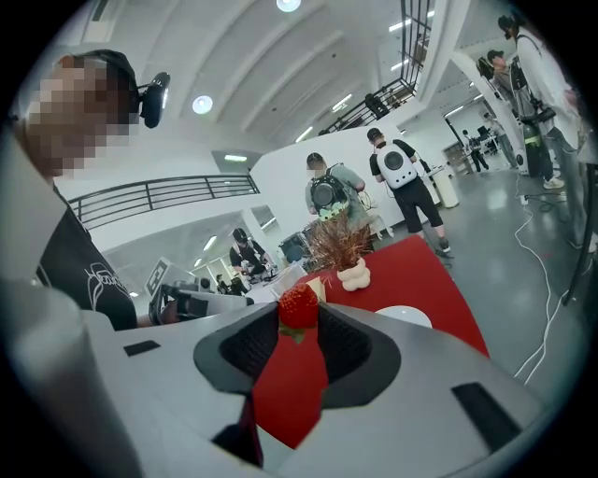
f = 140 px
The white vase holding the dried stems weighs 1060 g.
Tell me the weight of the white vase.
1060 g

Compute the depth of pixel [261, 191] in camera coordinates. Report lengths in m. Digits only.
4.27

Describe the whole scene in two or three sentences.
A gripper holds a strawberry above a red surface, with a white vase of dried brown stems and a white round dish nearby. Several people, some wearing backpacks or headgear, are standing around a large white hall with railings and ceiling lights. White cables run across the grey floor on the right.

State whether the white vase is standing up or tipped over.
Standing upright

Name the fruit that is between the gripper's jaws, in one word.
Strawberry

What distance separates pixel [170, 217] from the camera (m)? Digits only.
2.28

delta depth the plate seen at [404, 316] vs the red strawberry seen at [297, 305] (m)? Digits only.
0.11

